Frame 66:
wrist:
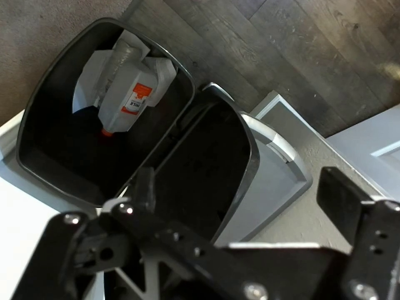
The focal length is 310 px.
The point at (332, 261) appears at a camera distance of four inches.
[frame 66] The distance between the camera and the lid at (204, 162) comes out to twenty-three inches.
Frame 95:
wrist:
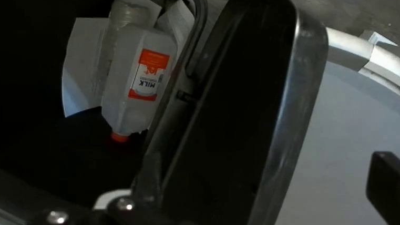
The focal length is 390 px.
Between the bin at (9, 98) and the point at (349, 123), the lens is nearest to the point at (349, 123).
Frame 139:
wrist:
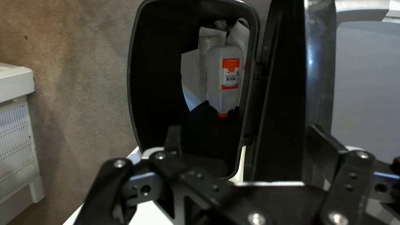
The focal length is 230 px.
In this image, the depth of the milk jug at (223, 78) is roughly thirty inches.
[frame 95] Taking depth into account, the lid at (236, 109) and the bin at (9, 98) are sixteen inches apart.
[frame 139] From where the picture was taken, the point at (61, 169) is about fifty-eight inches away.
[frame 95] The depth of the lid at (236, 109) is fifteen inches.
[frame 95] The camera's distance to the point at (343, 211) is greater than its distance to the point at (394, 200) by thirteen inches.
